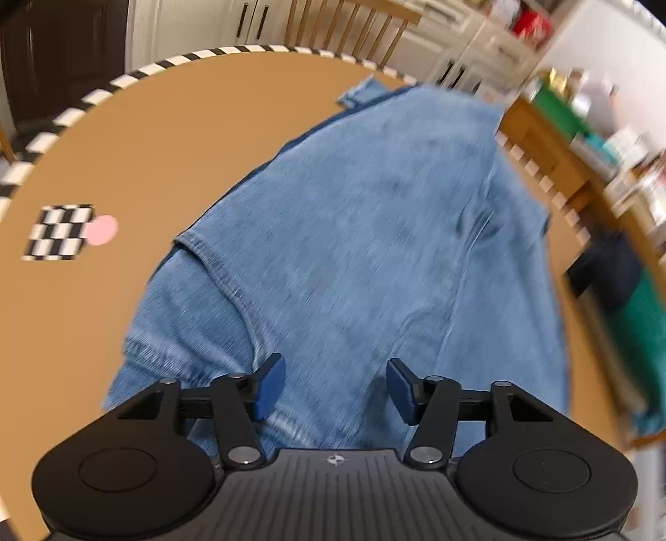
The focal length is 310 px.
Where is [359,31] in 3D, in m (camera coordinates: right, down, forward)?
(0.075, -0.872, 0.790)

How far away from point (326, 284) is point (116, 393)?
5.14 inches

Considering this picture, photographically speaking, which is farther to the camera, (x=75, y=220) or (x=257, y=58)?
(x=257, y=58)

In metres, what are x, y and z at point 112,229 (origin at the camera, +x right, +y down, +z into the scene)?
(-0.155, -0.041, 0.172)

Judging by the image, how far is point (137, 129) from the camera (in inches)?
8.74

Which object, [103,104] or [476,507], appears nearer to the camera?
[476,507]

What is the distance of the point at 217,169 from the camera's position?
0.749 feet

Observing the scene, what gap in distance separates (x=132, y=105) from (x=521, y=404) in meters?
0.39

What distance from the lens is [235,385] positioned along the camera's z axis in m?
0.10

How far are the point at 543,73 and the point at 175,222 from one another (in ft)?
5.35

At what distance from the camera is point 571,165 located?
0.70 meters

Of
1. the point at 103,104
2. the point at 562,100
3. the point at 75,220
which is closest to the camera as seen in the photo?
the point at 75,220

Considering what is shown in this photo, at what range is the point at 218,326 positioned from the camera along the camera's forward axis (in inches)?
5.90

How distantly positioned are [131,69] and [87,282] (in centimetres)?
110.3

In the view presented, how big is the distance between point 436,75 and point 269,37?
69.9 cm

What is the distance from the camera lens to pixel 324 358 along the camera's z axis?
16.1 cm

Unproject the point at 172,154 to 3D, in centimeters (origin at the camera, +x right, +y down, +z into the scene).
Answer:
(-13.9, -11.4, 22.1)

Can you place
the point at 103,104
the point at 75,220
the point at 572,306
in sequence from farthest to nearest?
the point at 572,306 > the point at 103,104 > the point at 75,220

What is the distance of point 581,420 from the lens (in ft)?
0.78

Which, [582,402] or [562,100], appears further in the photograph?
[562,100]

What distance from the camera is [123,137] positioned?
21.2 cm

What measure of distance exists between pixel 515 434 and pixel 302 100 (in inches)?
14.97

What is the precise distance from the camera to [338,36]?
31.67 inches
